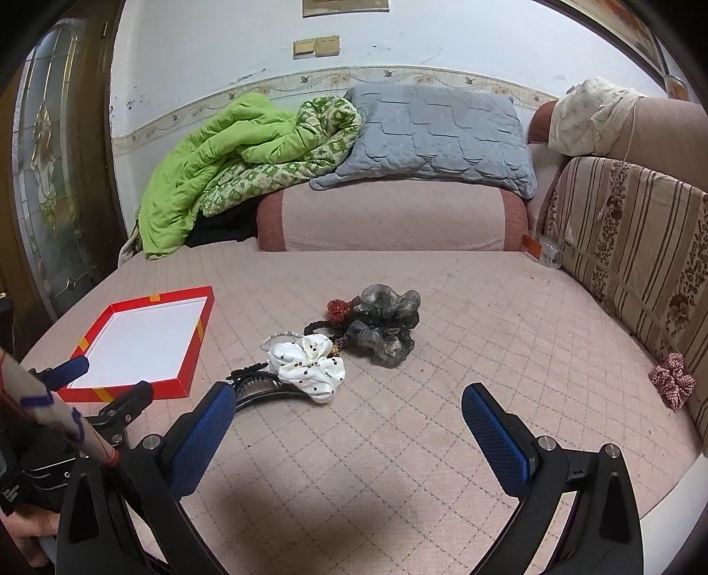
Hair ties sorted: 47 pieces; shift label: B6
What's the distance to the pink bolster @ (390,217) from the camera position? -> The depth of the pink bolster @ (390,217) is 69.0 cm.
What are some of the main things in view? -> scrunchies, hair clip, red-edged box, green quilt, grey pillow, bolster
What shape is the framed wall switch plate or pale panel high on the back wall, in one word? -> Rectangular
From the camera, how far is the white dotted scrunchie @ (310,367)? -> Relative to the camera, the white dotted scrunchie @ (310,367) sits at a depth of 25.7 cm.
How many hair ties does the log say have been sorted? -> 47 pieces
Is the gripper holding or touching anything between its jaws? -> No, the gripper's jaws are open and empty.
